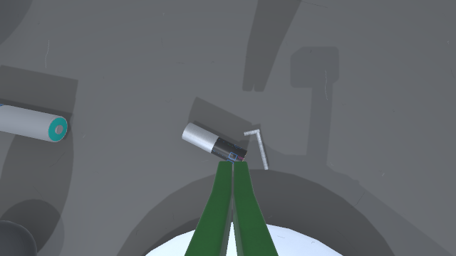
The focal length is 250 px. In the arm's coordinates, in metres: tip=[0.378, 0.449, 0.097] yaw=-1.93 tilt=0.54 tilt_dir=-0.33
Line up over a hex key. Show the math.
Hex key: at (260, 145)
Where the gripper would land: (233, 174)
Gap right in the image ≈ 0.020 m
Gap up in the image ≈ 0.023 m
Image right, in the arm's axes = (cos(yaw), sin(yaw)) = (cos(-1.93), sin(-1.93)) = (-0.352, -0.936)
Image up, in the arm's axes = (-sin(yaw), cos(yaw)) = (0.936, -0.352)
Move = gap right × image right + gap up × image up = 0.020 × (-0.352, -0.936) + 0.023 × (0.936, -0.352) = (0.014, -0.027) m
Target = tip + move = (0.378, 0.449) + (0.014, -0.027) = (0.392, 0.422) m
Distance to move = √(0.014² + (-0.027)²) = 0.030 m
Already lined up (within 0.02 m)? 0.030 ≥ 0.02, so no
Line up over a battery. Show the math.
Battery: at (213, 144)
Where the gripper would land: (233, 174)
Gap right in the image ≈ -0.016 m
Gap up in the image ≈ 0.022 m
Image right, in the arm's axes = (cos(yaw), sin(yaw)) = (cos(-1.93), sin(-1.93)) = (-0.352, -0.936)
Image up, in the arm's axes = (-sin(yaw), cos(yaw)) = (0.936, -0.352)
Move = gap right × image right + gap up × image up = -0.016 × (-0.352, -0.936) + 0.022 × (0.936, -0.352) = (0.026, 0.007) m
Target = tip + move = (0.378, 0.449) + (0.026, 0.007) = (0.404, 0.456) m
Distance to move = √(0.026² + 0.007²) = 0.027 m
Already lined up (within 0.02 m)? 0.027 ≥ 0.02, so no
